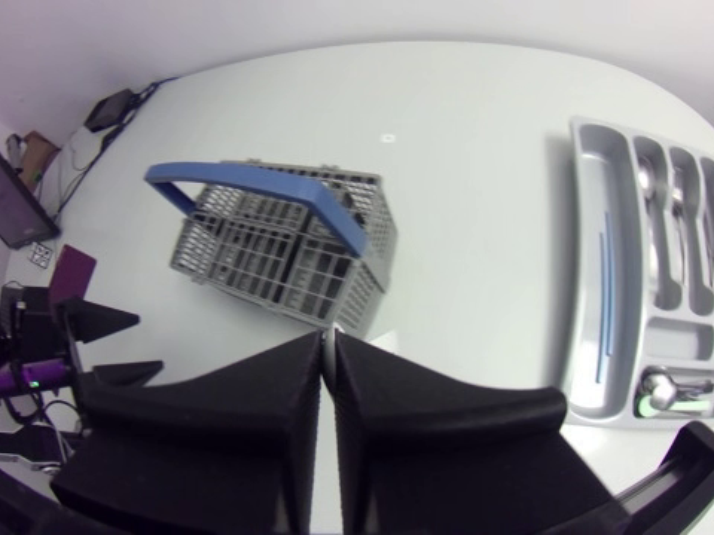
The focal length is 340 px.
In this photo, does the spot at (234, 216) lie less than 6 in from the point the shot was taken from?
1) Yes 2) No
2
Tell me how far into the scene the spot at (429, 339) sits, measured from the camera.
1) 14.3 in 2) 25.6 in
1
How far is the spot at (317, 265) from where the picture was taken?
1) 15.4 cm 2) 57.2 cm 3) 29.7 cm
3
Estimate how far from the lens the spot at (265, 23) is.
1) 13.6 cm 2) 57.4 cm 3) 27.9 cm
2
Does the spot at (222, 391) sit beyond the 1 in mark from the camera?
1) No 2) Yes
2
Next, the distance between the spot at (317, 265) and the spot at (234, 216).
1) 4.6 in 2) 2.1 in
1
